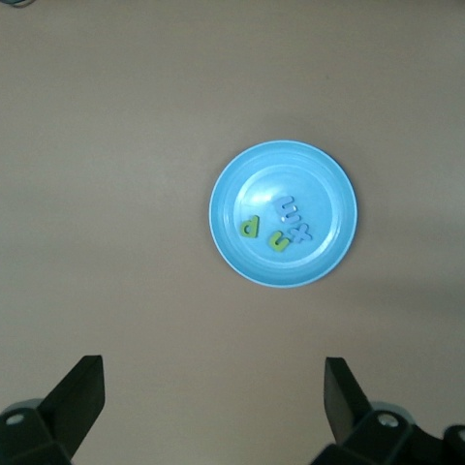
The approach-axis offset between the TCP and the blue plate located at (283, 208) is 36.8 centimeters.
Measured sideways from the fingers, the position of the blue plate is 7.3 centimeters to the right.
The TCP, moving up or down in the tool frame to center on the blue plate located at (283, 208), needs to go 6.9 centimeters up.
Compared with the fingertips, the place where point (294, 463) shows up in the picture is lower.
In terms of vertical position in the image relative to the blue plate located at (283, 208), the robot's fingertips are further down.
